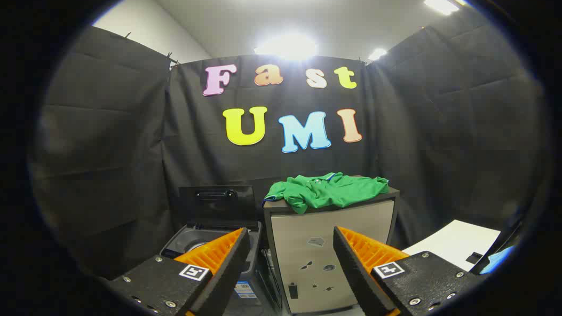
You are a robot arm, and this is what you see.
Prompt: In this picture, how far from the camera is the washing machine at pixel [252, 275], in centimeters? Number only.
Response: 42

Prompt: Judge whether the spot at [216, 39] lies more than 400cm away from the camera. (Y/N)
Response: N

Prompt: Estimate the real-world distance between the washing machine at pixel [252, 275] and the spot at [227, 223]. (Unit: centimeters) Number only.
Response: 32

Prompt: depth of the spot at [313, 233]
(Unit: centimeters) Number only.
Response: 43

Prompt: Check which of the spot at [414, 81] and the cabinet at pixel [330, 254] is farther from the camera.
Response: spot at [414, 81]

